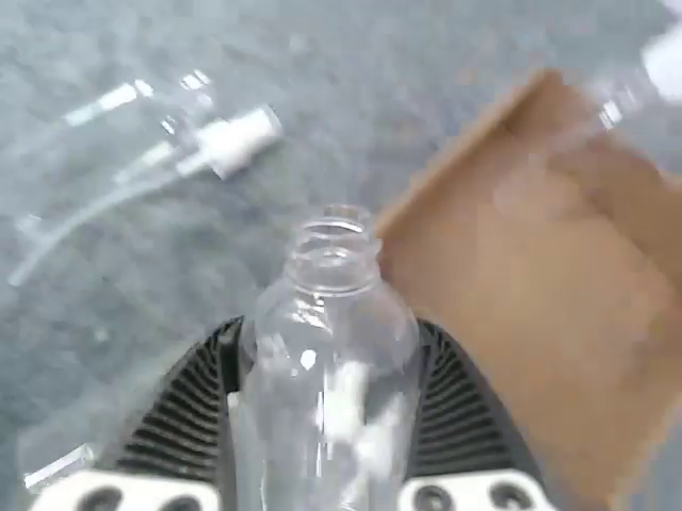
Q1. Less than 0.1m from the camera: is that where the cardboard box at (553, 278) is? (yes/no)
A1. No

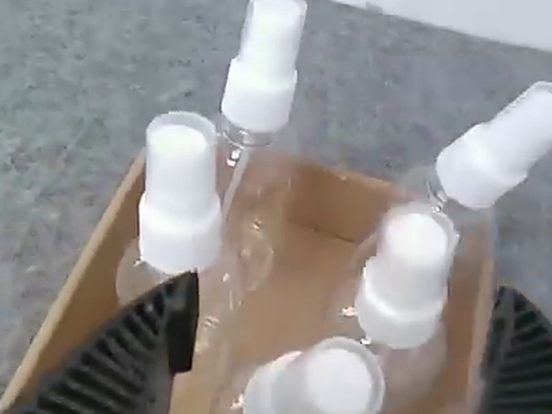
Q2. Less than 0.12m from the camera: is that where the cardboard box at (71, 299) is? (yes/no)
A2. No

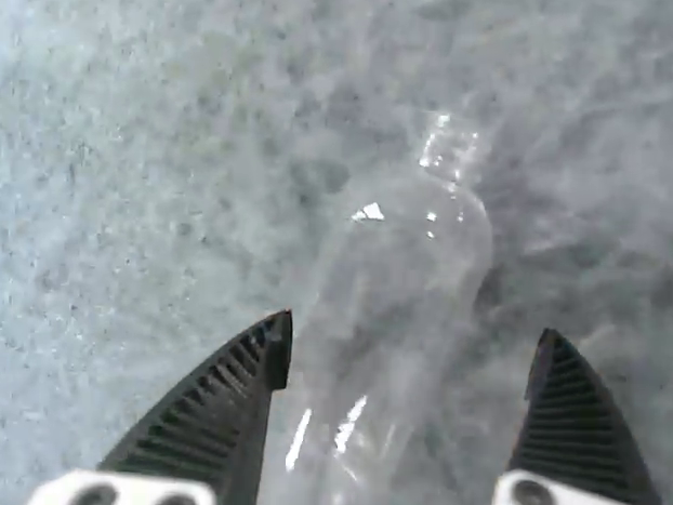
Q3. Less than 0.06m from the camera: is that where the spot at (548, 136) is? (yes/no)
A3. No

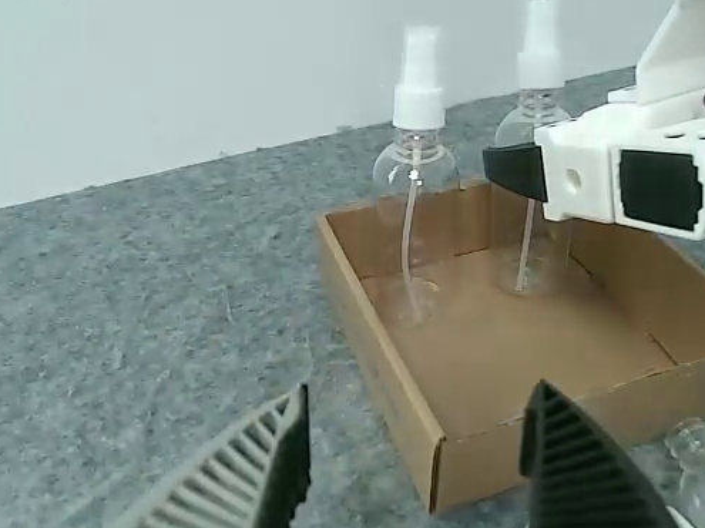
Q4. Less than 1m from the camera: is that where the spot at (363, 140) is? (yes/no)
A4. Yes

